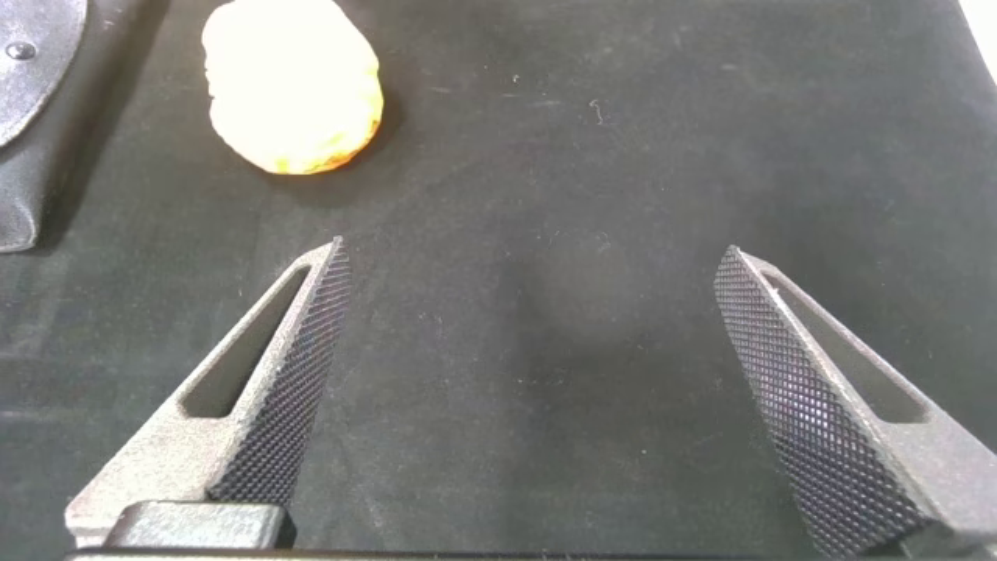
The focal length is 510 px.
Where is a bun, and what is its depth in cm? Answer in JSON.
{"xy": [296, 86], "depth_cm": 20.0}
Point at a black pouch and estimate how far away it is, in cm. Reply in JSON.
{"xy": [38, 108], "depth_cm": 22.2}
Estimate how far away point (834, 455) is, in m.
0.083
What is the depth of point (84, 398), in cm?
19.4
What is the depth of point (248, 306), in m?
0.207
